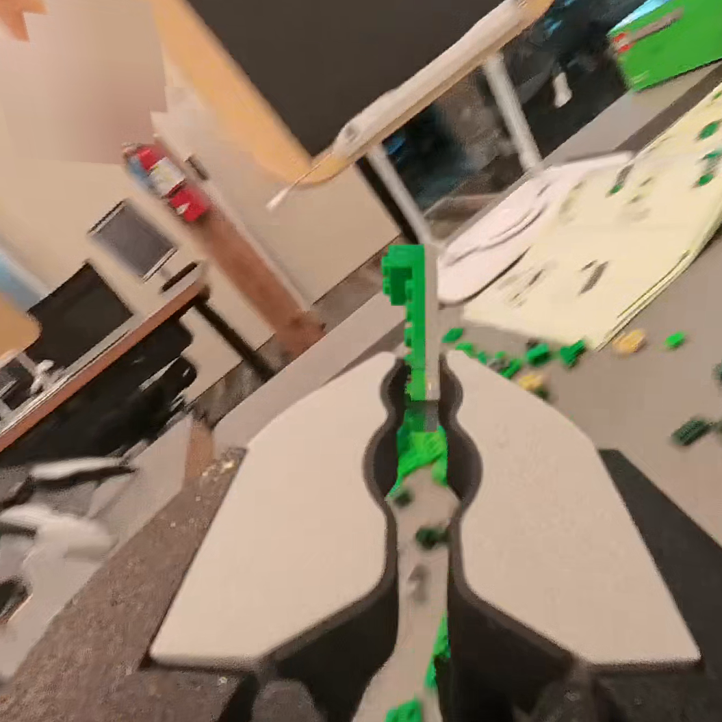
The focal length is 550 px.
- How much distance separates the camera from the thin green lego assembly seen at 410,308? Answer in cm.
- Looks like 13.9 centimetres.
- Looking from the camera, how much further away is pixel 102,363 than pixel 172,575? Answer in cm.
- Looks like 161.3 centimetres.
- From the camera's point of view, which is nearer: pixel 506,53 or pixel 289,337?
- Pixel 289,337, by the look of it.
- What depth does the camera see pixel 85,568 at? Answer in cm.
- Maybe 39.2 centimetres.
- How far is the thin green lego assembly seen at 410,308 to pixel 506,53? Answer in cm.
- 392.3 centimetres
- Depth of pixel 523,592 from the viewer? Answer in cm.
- I'd estimate 6.7 centimetres.
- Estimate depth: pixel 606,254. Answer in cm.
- Its depth is about 38.7 centimetres.
